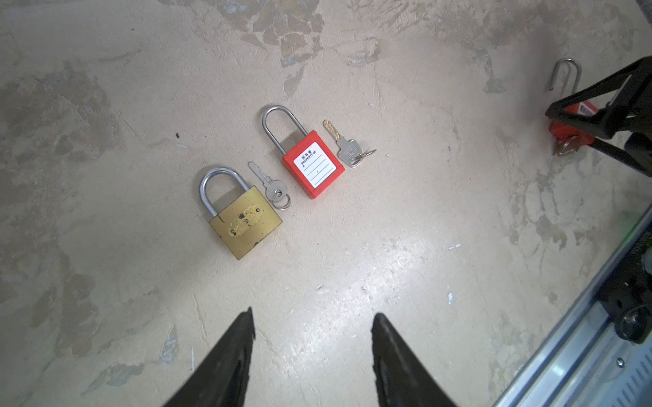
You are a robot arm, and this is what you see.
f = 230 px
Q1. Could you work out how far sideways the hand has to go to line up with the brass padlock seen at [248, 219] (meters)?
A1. 0.052 meters to the left.

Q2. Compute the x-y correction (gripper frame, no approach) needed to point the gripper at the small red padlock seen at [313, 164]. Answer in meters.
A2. 0.003 meters to the right, then 0.020 meters up.

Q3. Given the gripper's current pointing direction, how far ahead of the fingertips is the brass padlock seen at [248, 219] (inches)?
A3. Around 4.0 inches.

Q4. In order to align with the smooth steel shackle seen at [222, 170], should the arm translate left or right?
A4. Left.

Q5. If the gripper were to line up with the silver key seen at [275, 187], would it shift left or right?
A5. Left.

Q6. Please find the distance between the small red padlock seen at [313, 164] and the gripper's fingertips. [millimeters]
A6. Around 134 millimeters.

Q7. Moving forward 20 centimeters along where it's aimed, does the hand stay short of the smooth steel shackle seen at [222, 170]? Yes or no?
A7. No.

